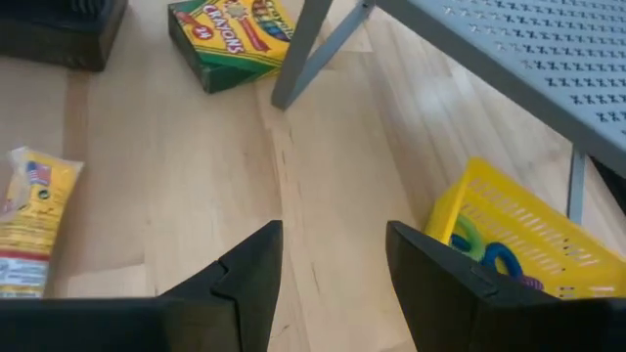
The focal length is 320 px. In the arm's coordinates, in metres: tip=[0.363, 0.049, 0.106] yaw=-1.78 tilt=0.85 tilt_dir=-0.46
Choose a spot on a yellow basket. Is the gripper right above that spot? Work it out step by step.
Yellow basket: pixel (563, 258)
Where the gripper would land: (278, 280)
Gap right in the image ≈ 0.232 m
Gap up in the image ≈ 0.023 m
Image right, in the arm's axes = (cos(yaw), sin(yaw)) = (cos(-1.78), sin(-1.78)) = (-0.208, -0.978)
Image up, in the arm's axes = (-sin(yaw), cos(yaw)) = (0.978, -0.208)
Move = gap right * image right + gap up * image up = 0.232 * (-0.208, -0.978) + 0.023 * (0.978, -0.208) = (-0.026, -0.232) m
Target = tip + move = (0.363, 0.049) + (-0.026, -0.232) = (0.337, -0.183) m
Distance to move = sqrt((-0.026)^2 + (-0.232)^2) = 0.233 m
Lined up (within 0.02 m)? 0.233 >= 0.02, so no
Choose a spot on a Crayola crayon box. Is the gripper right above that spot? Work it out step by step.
Crayola crayon box: pixel (229, 33)
Where the gripper would land: (278, 280)
Gap right in the image ≈ -0.054 m
Gap up in the image ≈ 0.185 m
Image right, in the arm's axes = (cos(yaw), sin(yaw)) = (cos(-1.78), sin(-1.78)) = (-0.208, -0.978)
Image up, in the arm's axes = (-sin(yaw), cos(yaw)) = (0.978, -0.208)
Move = gap right * image right + gap up * image up = -0.054 * (-0.208, -0.978) + 0.185 * (0.978, -0.208) = (0.192, 0.014) m
Target = tip + move = (0.363, 0.049) + (0.192, 0.014) = (0.555, 0.063) m
Distance to move = sqrt(0.192^2 + 0.014^2) = 0.193 m
Lined up (within 0.02 m)? 0.193 >= 0.02, so no
